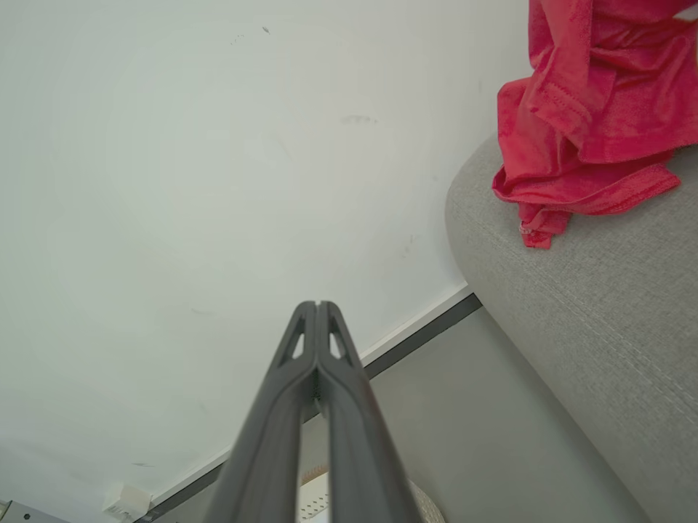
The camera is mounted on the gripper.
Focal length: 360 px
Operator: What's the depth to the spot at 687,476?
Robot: From where the picture was taken, the spot at 687,476 is about 17.1 centimetres away.
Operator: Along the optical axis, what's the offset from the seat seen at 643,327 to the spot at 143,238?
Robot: Behind the seat seen at 643,327, at a greater camera distance, sits the spot at 143,238, by 35.8 centimetres.
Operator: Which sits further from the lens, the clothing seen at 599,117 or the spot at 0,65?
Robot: Between the spot at 0,65 and the clothing seen at 599,117, the greater distance from the camera belongs to the spot at 0,65.
